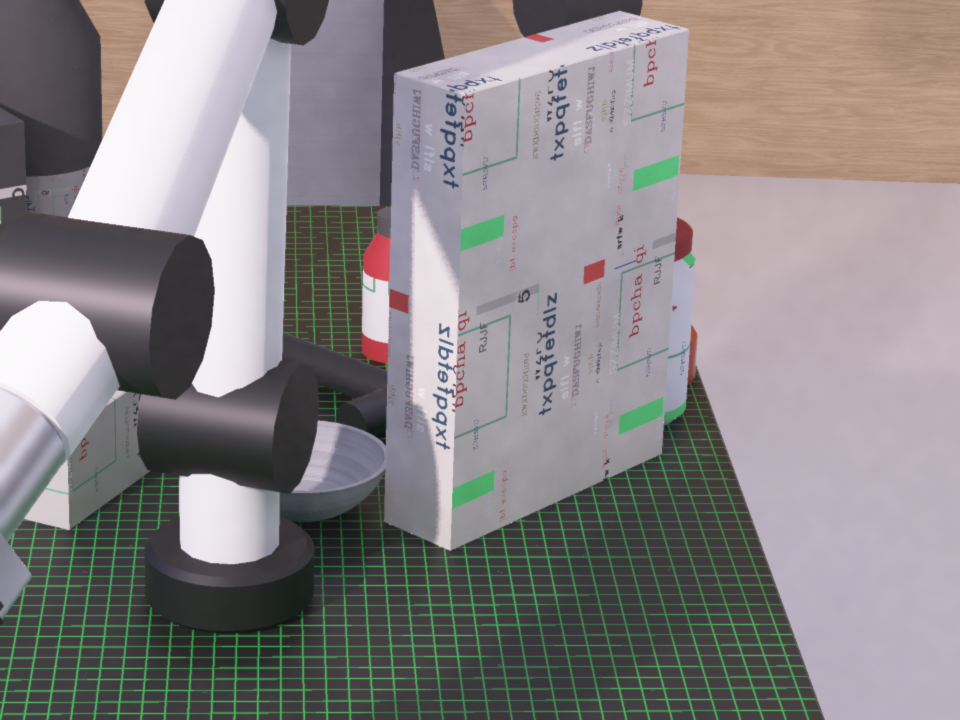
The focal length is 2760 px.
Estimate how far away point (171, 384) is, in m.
1.192
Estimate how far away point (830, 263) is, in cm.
404.3
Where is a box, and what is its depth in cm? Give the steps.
Pixel: (530, 271)
Edges: (531, 513), (541, 33)
Span in the image = √((541 − 531)² + (513 − 33)²) = 480 px
Physical span ≈ 28.8 cm
Distance from the camera = focal length × physical span ÷ span in the image = 2760 × 28.8 ÷ 480 = 165.6 cm
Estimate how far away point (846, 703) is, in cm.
283.8
